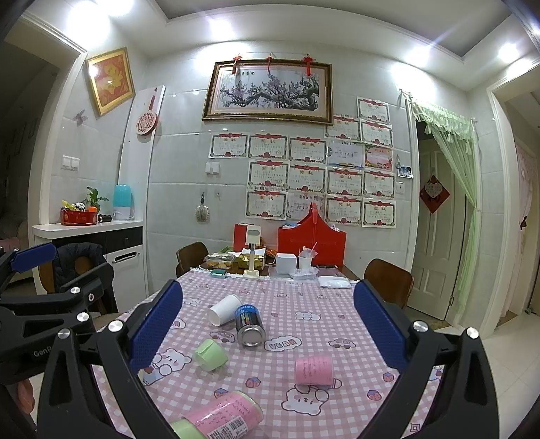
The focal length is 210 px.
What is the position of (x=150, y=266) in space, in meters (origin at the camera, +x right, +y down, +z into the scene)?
(-0.975, 0.382, 1.536)

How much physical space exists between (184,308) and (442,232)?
2375 mm

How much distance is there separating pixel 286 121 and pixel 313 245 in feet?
2.88

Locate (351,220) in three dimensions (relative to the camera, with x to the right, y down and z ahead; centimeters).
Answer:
(56.6, 0.8, 141.5)

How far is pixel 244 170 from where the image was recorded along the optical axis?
1454mm

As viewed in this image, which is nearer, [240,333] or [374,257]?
[240,333]

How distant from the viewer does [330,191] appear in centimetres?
141.8

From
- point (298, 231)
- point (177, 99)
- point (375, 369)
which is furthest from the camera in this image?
point (177, 99)

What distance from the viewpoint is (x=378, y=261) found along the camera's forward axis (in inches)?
42.17

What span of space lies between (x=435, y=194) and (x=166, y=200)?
2.60 metres

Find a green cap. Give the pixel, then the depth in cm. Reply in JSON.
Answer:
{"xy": [210, 356], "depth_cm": 32.6}

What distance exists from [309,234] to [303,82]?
1137 mm

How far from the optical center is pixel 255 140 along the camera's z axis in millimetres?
1439

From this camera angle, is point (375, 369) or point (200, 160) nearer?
point (375, 369)

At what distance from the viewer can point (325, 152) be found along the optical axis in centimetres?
140.8

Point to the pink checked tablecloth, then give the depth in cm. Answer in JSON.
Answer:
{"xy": [337, 306], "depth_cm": 67.1}

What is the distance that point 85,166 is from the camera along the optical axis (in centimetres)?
109.4

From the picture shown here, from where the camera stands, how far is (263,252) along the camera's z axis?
114.7 cm

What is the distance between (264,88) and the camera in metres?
1.40

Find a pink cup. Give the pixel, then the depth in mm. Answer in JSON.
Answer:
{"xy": [314, 369], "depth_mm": 300}
